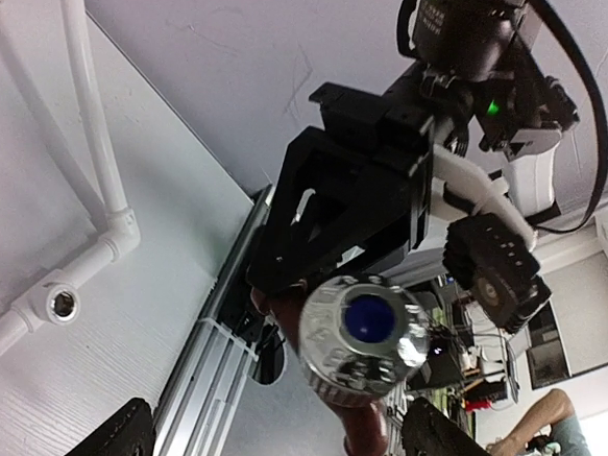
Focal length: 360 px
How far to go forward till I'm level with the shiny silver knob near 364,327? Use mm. 12
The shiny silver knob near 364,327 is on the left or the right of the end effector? right
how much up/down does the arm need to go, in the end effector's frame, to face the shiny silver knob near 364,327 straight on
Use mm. up 25
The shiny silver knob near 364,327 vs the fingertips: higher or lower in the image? higher
